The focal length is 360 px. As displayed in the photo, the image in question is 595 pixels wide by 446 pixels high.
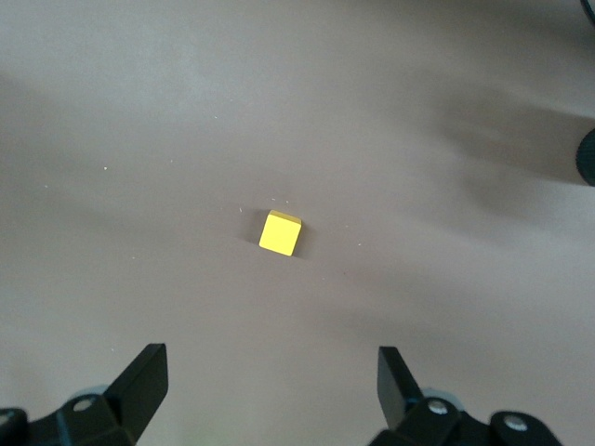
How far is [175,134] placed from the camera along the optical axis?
54.3cm

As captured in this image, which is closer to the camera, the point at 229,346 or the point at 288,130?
the point at 288,130

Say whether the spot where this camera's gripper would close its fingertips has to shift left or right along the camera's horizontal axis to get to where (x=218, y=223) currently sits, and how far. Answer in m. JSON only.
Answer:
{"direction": "left", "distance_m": 0.116}

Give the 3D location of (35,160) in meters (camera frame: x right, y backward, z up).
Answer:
(-0.412, -0.556, 0.100)

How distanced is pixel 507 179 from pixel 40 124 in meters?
0.717

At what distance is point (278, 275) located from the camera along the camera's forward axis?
1.895 feet

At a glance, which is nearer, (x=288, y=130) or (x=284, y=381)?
(x=288, y=130)

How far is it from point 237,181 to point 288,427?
43.5 cm

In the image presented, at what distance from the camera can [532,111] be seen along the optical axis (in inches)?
20.56

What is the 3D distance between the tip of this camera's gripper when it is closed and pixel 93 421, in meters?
0.078

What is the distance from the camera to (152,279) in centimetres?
58.5

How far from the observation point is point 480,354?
0.591 m

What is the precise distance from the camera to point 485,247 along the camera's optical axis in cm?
56.0

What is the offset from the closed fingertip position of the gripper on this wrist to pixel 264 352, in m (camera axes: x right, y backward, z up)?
(-0.048, -0.438, -0.155)

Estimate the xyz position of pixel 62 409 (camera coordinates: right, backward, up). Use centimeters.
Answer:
(-7.4, -11.1, -5.7)

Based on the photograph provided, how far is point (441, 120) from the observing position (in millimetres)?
529

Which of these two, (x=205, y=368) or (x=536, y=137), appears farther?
(x=205, y=368)

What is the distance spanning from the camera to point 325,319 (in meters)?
0.588

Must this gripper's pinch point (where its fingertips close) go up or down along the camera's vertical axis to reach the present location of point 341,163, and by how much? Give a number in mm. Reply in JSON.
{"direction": "up", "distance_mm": 151}

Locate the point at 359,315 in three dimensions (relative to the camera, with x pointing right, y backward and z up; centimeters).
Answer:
(9.7, -58.5, -14.8)

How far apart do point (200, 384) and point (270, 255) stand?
0.262m

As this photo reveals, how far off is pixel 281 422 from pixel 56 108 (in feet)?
2.060

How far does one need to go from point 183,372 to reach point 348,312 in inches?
11.81

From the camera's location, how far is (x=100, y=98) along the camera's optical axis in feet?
1.760

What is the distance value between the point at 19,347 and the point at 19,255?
6.53 inches
